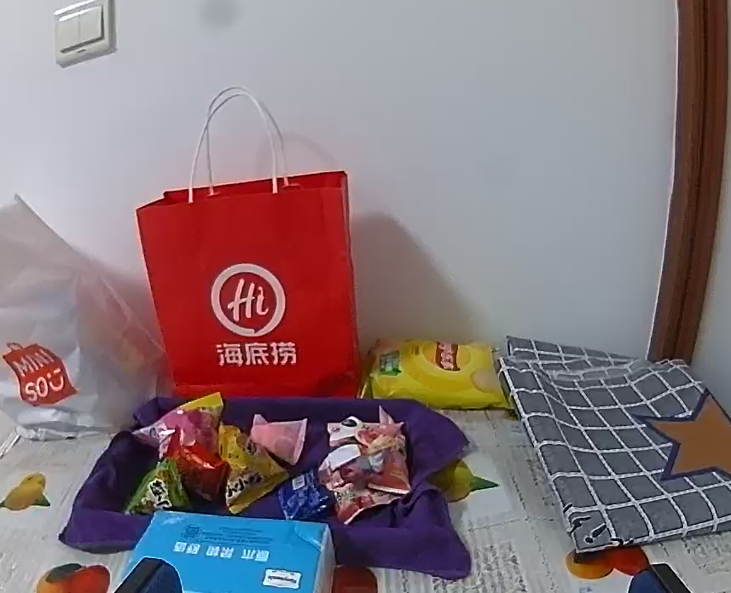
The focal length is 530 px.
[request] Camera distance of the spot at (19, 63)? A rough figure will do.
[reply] about 22in
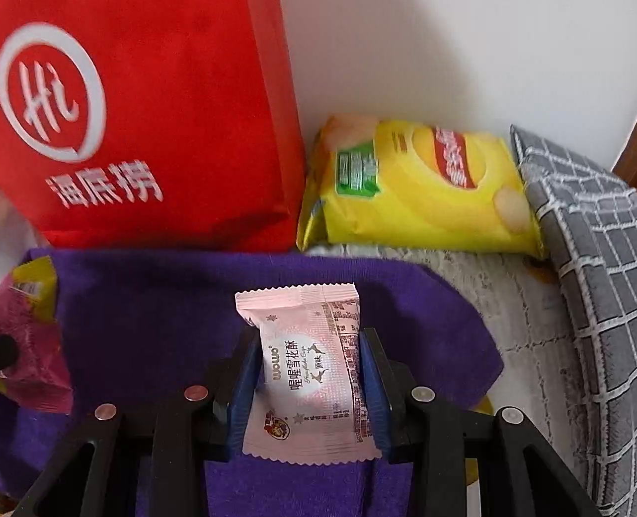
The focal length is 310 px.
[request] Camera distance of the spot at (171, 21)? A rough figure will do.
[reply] about 3in
